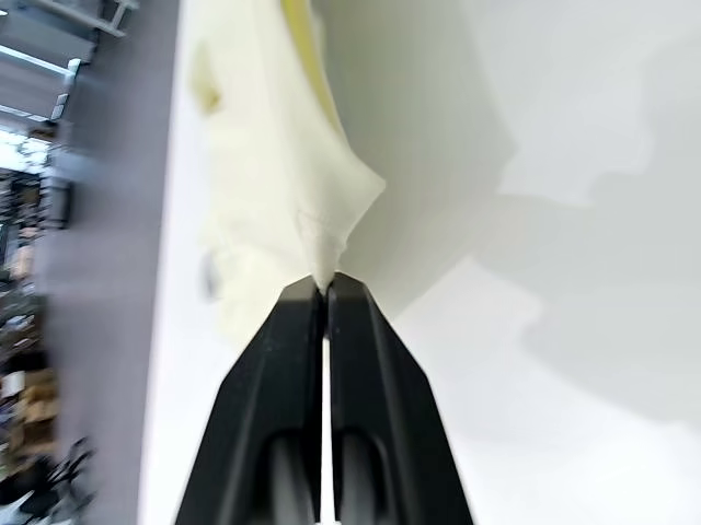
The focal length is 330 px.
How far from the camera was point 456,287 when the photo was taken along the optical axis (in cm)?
15.9

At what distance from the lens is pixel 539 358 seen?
0.132 m

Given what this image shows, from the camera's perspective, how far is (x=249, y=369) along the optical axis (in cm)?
6.2

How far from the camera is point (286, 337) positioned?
66mm

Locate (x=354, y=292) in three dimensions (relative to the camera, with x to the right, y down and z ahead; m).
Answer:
(0.001, 0.004, 0.079)

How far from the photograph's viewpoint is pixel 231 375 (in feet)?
0.205

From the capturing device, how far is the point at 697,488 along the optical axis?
99mm

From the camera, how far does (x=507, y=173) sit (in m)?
0.148

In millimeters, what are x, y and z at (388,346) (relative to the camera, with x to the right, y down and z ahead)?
(8, 14, 65)

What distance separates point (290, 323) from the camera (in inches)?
2.74

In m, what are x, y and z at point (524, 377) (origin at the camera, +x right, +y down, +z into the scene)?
(0.071, 0.041, 0.135)

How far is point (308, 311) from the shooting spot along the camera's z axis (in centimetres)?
7.3
